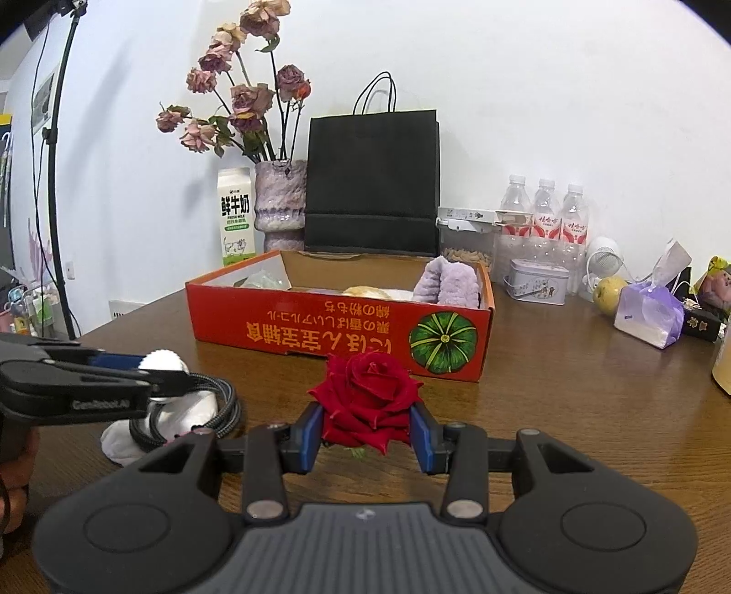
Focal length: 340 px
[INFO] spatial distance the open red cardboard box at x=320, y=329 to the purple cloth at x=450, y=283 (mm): 134
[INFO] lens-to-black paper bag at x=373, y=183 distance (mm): 582
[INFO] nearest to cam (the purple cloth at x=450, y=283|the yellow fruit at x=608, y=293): purple cloth
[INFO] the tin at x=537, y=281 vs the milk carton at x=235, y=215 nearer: tin
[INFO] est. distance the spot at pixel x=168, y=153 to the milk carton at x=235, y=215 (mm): 474
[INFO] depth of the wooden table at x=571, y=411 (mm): 250
